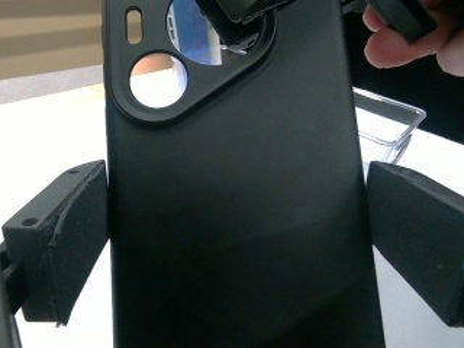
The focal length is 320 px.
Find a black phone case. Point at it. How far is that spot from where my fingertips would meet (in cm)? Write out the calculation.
Where the fingertips would meet: at (231, 179), depth: about 11.2 cm
Black phone case: at (242, 258), depth: about 7.9 cm
Forward = object depth - fingertip depth = 7.9 - 11.2 = -3.3 cm
Right of the fingertips: about 0.0 cm
Down from the fingertips: about 1.9 cm
Total distance = sqrt(forward^2 + right^2 + down^2) = sqrt((-3.3)^2 + 0.0^2 + 1.9^2) = 3.8 cm
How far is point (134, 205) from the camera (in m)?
0.083
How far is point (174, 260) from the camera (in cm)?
7.9
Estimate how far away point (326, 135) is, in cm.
8.6
